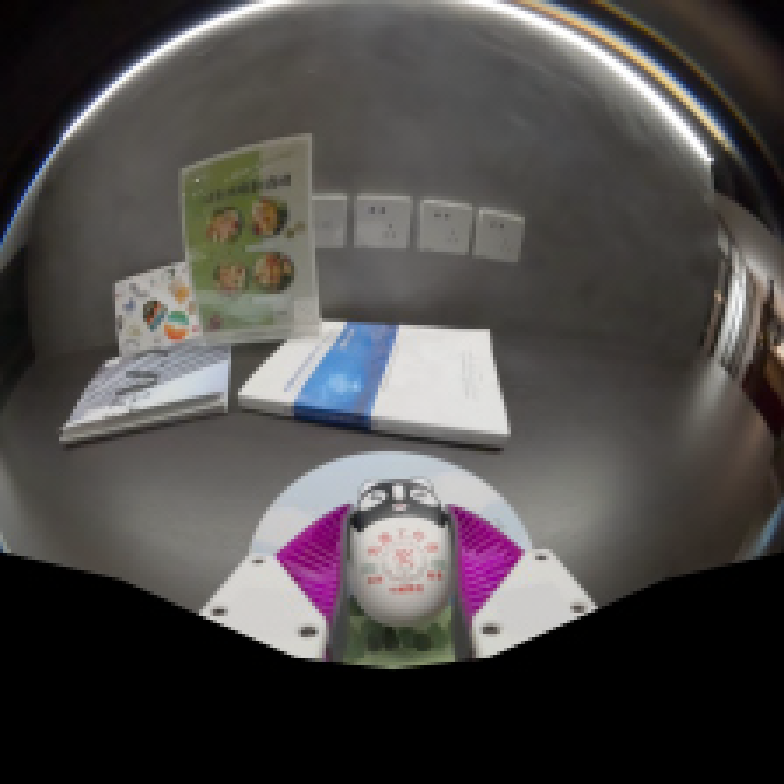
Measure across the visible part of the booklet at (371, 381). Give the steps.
Physical span ≈ 30.0 cm
Edge pixels: (254, 375), (499, 389)
Span in pixels = sqrt((499 - 254)^2 + (389 - 375)^2) = 245 px
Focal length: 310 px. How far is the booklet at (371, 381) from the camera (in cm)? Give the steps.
Distance = focal length * physical span / span in pixels = 310 * 30.0 / 245 = 38.0 cm
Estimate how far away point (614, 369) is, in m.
0.498
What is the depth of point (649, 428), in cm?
34.1
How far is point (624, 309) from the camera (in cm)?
56.2
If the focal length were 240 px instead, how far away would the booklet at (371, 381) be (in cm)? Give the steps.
Distance = focal length * physical span / span in pixels = 240 * 30.0 / 245 = 29.4 cm
